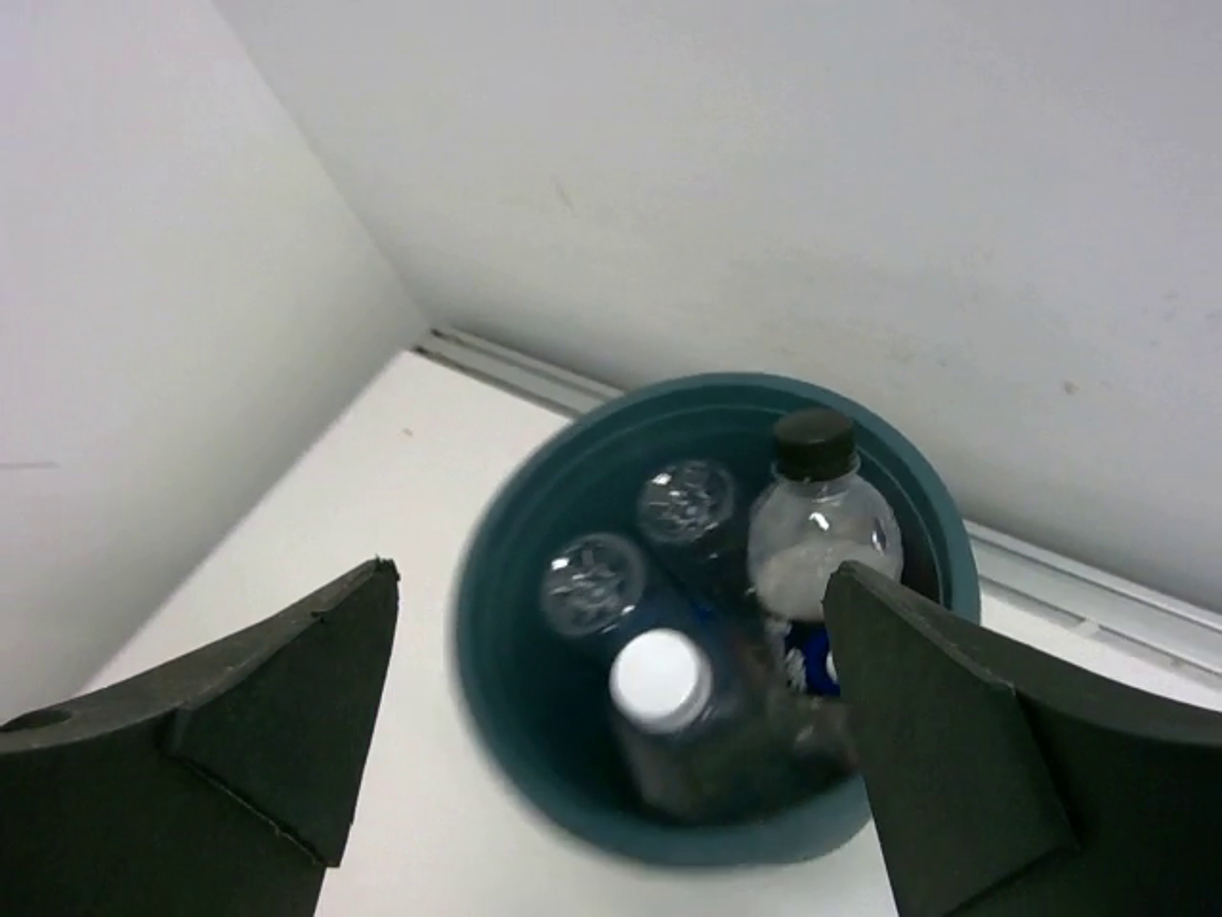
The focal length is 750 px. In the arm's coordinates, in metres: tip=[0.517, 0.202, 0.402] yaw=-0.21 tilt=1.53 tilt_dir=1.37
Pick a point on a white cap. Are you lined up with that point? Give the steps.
White cap: at (659, 673)
Spot straight below the gripper: (812, 902)
Error right in the image ≈ -0.035 m
Error up in the image ≈ 0.058 m
Image right, in the arm's axes = (cos(yaw), sin(yaw)) = (cos(-0.21), sin(-0.21)) = (0.978, -0.208)
Image up, in the arm's axes = (-sin(yaw), cos(yaw)) = (0.208, 0.978)
Move = error right * image right + error up * image up = -0.035 * (0.978, -0.208) + 0.058 * (0.208, 0.978) = (-0.022, 0.064) m
Target = tip + move = (0.517, 0.202) + (-0.022, 0.064) = (0.495, 0.266) m
Distance to move = sqrt((-0.022)^2 + 0.064^2) = 0.068 m
Lined up (within 0.02 m)? 0.068 >= 0.02, so no
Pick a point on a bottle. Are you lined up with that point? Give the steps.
Bottle: at (821, 516)
Spot straight below the gripper: (812, 902)
Error right in the image ≈ 0.044 m
Error up in the image ≈ 0.084 m
Image right, in the arm's axes = (cos(yaw), sin(yaw)) = (cos(-0.21), sin(-0.21)) = (0.978, -0.208)
Image up, in the arm's axes = (-sin(yaw), cos(yaw)) = (0.208, 0.978)
Move = error right * image right + error up * image up = 0.044 * (0.978, -0.208) + 0.084 * (0.208, 0.978) = (0.061, 0.073) m
Target = tip + move = (0.517, 0.202) + (0.061, 0.073) = (0.578, 0.275) m
Distance to move = sqrt(0.061^2 + 0.073^2) = 0.095 m
Lined up (within 0.02 m)? 0.095 >= 0.02, so no
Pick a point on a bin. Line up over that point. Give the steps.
Bin: at (537, 702)
Spot straight below the gripper: (812, 902)
Error right in the image ≈ -0.102 m
Error up in the image ≈ 0.063 m
Image right, in the arm's axes = (cos(yaw), sin(yaw)) = (cos(-0.21), sin(-0.21)) = (0.978, -0.208)
Image up, in the arm's axes = (-sin(yaw), cos(yaw)) = (0.208, 0.978)
Move = error right * image right + error up * image up = -0.102 * (0.978, -0.208) + 0.063 * (0.208, 0.978) = (-0.087, 0.083) m
Target = tip + move = (0.517, 0.202) + (-0.087, 0.083) = (0.430, 0.285) m
Distance to move = sqrt((-0.087)^2 + 0.083^2) = 0.120 m
Already lined up (within 0.02 m)? 0.120 >= 0.02, so no
